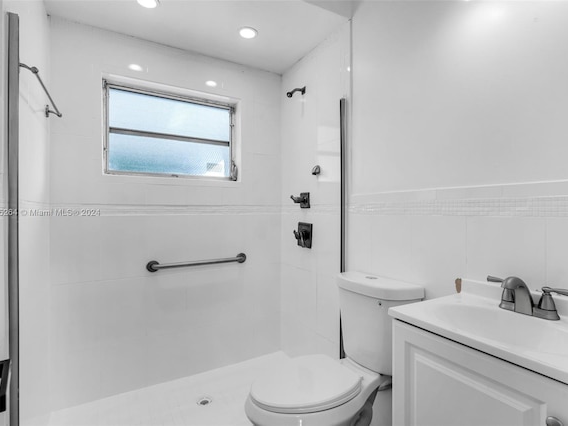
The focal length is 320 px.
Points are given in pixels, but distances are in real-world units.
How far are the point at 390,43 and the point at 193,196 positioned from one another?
4.77 feet

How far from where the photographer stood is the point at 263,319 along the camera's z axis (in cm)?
243

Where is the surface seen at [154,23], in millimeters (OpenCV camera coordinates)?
(-728, -1067, 1849)

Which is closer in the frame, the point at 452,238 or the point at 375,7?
the point at 452,238

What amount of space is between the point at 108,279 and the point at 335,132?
1597 mm

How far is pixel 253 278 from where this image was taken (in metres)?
2.39

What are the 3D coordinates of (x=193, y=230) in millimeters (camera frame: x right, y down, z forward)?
(-598, 116, 2170)

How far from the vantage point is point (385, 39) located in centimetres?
160

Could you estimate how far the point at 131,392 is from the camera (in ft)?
6.53

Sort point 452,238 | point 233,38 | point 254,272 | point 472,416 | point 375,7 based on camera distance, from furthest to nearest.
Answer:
point 254,272, point 233,38, point 375,7, point 452,238, point 472,416

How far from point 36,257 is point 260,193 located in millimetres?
1351

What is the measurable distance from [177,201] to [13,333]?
1209mm

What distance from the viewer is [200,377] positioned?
217cm

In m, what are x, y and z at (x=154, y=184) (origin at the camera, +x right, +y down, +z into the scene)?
(-0.81, -0.18, 2.05)

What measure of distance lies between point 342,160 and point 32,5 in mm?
1580

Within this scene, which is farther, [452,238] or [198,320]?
[198,320]

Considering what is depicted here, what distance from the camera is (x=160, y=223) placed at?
207 centimetres

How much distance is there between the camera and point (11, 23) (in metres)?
0.99

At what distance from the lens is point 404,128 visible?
4.91 feet

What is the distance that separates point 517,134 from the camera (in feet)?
3.54

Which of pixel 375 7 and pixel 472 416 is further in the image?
pixel 375 7

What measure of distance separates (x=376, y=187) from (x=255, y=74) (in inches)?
52.1

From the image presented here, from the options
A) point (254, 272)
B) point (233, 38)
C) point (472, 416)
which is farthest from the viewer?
point (254, 272)
